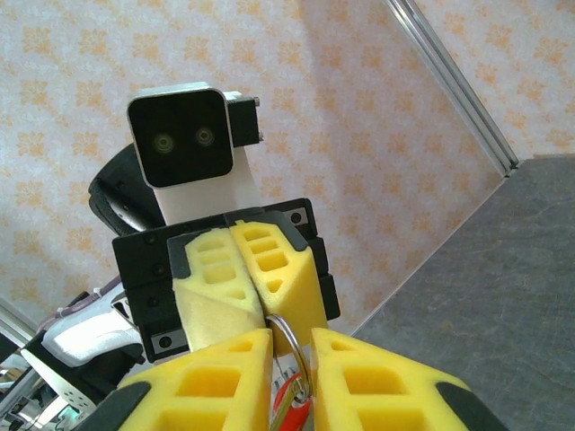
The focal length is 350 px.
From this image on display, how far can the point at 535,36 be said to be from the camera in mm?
601

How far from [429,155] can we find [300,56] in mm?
375

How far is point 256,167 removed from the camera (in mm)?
750

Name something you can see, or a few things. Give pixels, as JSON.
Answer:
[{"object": "pale key shaft", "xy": [282, 409]}]

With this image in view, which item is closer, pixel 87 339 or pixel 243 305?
pixel 243 305

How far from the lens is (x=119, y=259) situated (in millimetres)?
160

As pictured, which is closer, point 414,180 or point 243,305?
point 243,305

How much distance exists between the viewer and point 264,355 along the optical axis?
3.02 inches

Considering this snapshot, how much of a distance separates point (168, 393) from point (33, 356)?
1.448 ft

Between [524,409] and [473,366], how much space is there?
0.290ft

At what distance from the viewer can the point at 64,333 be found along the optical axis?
38.3 centimetres

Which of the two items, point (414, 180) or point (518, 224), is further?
point (414, 180)

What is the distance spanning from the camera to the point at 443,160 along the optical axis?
839 millimetres

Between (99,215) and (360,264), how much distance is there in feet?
2.146

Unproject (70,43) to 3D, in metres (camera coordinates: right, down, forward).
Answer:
(-0.412, -0.316, 0.649)

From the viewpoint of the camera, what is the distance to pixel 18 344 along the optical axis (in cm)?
68.2

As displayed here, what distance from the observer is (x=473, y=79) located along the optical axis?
0.776 meters

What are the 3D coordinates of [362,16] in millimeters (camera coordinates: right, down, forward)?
(155, -426, 757)
